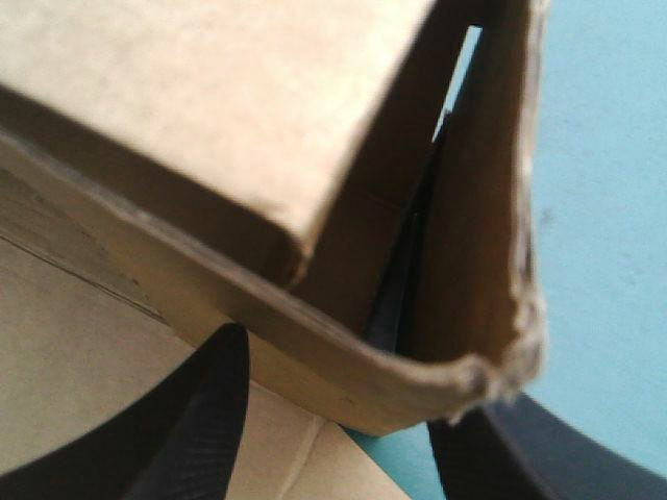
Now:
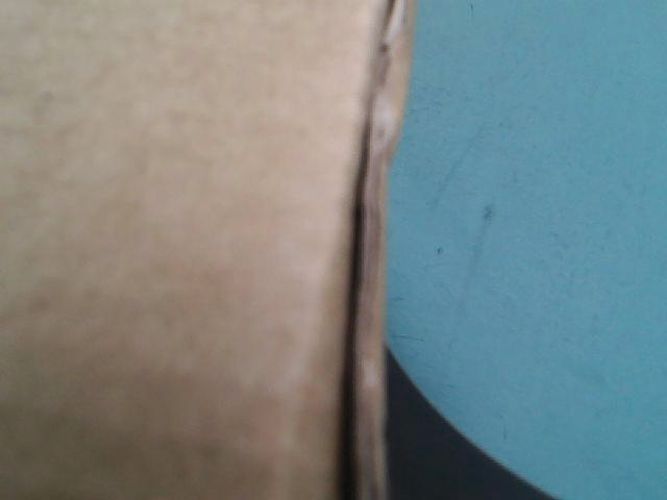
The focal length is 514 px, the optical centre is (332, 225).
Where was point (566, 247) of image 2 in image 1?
[640, 271]
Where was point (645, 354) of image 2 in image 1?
out of view
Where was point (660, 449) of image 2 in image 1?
out of view
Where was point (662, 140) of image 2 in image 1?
out of view
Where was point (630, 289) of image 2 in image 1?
out of view
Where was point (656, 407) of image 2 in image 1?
out of view
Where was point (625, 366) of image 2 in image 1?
out of view
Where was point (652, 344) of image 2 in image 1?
out of view
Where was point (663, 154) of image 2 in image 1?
out of view
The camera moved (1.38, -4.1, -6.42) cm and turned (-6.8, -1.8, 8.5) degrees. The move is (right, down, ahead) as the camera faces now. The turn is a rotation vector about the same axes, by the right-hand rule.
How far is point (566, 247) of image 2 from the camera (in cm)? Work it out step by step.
In image 1: (640, 271)
Lens distortion: small
Without the rotation = (640, 271) rotated by (6.8, 1.8, -8.5) degrees = (662, 162)
Parallax in x = 662 − 566 = 96 px
Pixels from centre = 662 − 332 = 330 px
Depth = (focal length × move right − pixels from centre × move ahead) ÷ parallax = (514 × 1.38 − 330 × (-6.42)) ÷ 96 = (709.32 − (-2118.6)) ÷ 96 = 2827.92 ÷ 96 = 29.5 cm
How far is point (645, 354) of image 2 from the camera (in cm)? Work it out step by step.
In image 1: out of view, so can't triangulate
Depth ≈ 27.8 cm
